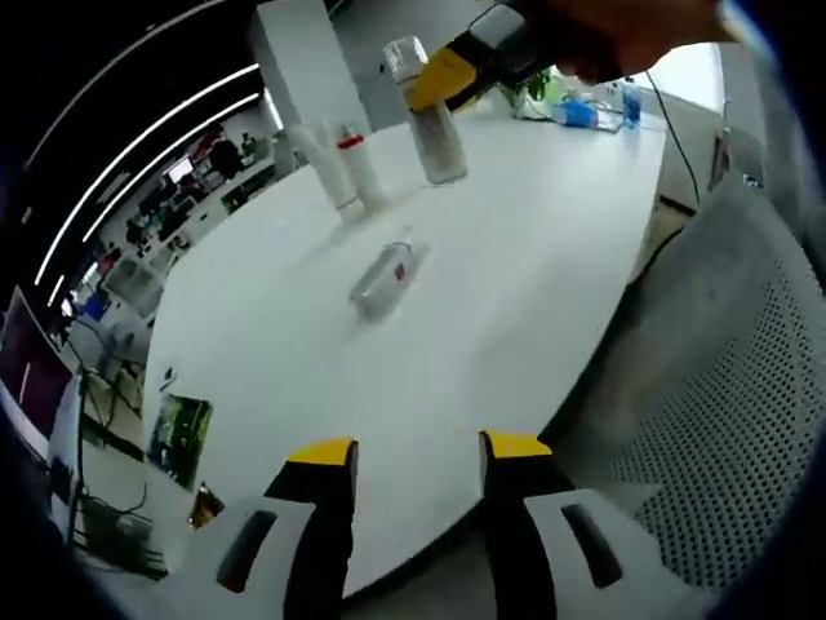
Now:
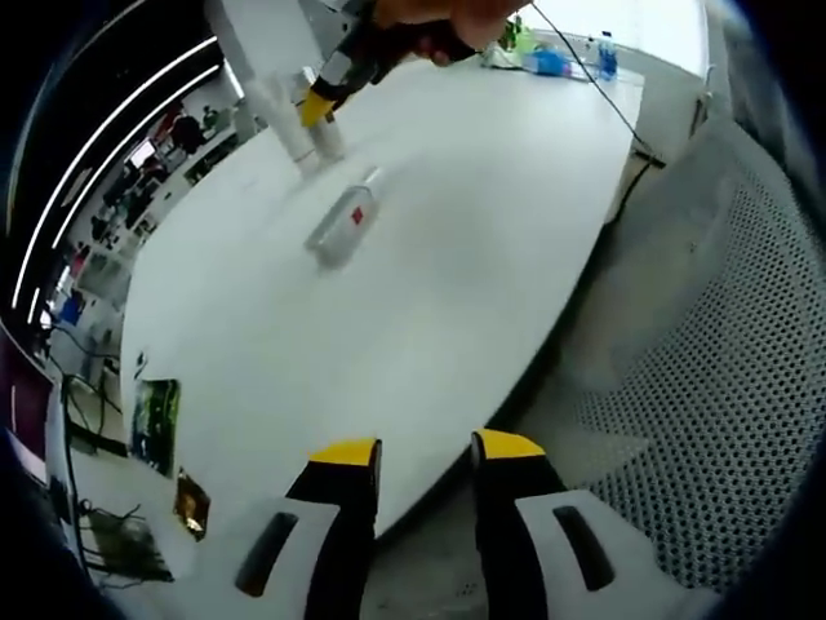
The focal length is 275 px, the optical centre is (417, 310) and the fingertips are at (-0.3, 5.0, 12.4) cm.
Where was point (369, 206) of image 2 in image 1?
[410, 263]
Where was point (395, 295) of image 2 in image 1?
[431, 352]
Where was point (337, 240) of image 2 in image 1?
[379, 294]
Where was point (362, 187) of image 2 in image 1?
[403, 244]
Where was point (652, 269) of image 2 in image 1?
[674, 324]
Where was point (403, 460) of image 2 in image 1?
[422, 503]
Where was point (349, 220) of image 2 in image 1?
[391, 276]
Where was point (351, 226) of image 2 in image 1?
[393, 282]
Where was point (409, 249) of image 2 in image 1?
[446, 310]
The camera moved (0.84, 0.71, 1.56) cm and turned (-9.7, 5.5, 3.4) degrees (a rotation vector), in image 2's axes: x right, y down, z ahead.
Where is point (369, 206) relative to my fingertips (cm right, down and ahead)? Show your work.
Match in image 1: (410, 263)
Lens distortion: small
With the camera's turn undone = (410, 263) rotated by (9.7, -5.5, -3.4) degrees = (378, 214)
Parallax in x = 378 - 369 = 9 px, too small to triangulate
Estimated depth: about 25.9 cm
Right of the camera: about -4.8 cm
Down from the camera: about -10.5 cm
Offset = (right, down, depth) - fingertips = (-4.8, -10.5, 25.9) - (-0.3, 5.0, 12.4) = (-4.5, -15.5, 13.5) cm
If I closed now, would that point be between the fingertips? no
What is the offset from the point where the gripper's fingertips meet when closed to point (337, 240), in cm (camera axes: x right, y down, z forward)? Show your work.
Match in image 1: (379, 294)
Lens distortion: too large to triangulate
Estimated depth: about 23.2 cm
Right of the camera: about -7.2 cm
Down from the camera: about -6.2 cm
Offset = (right, down, depth) - fingertips = (-7.2, -6.2, 23.2) - (-0.3, 5.0, 12.4) = (-6.9, -11.2, 10.8) cm
If I closed now, would that point be between the fingertips? no
